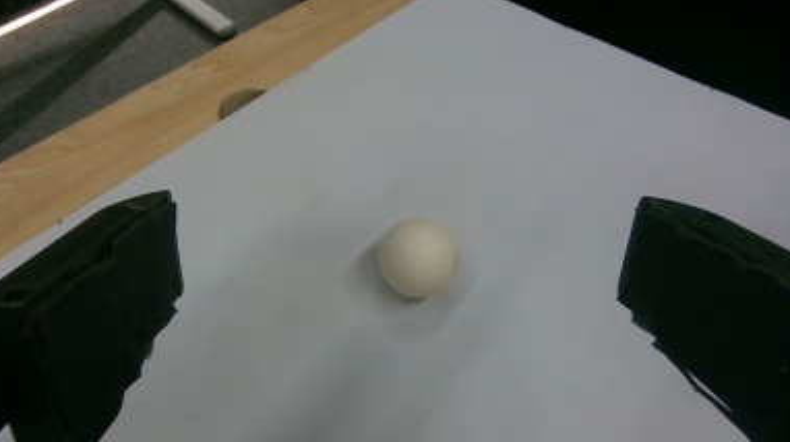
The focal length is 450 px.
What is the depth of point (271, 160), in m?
0.294
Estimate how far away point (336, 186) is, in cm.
28.2
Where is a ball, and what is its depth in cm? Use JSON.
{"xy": [416, 257], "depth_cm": 21.4}
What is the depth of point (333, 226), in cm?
26.4
